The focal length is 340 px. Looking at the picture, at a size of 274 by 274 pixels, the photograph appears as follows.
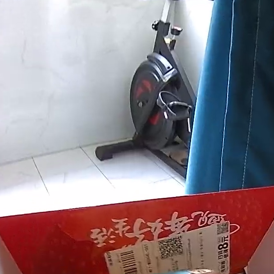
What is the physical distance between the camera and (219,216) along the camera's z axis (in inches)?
12.61

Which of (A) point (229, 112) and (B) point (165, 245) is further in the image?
(A) point (229, 112)

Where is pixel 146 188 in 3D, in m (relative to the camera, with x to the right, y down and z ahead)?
(0.043, 0.243, 1.585)

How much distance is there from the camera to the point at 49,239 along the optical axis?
29.0cm

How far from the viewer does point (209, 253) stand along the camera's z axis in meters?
0.332

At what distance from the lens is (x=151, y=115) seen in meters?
1.719

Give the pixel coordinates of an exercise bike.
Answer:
(159, 92)

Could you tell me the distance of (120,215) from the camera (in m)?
0.298

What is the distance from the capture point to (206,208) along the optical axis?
315 millimetres

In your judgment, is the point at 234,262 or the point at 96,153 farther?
the point at 96,153

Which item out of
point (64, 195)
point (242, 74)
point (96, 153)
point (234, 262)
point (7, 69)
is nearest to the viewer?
point (234, 262)

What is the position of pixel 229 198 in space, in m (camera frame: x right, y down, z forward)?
(0.090, 0.060, 0.317)

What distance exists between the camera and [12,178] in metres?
1.724

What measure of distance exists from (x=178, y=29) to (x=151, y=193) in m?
0.767

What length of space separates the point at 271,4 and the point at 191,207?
0.810 feet

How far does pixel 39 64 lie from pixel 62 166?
580mm

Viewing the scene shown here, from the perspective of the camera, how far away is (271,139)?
1.329ft

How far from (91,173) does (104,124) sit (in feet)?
1.365
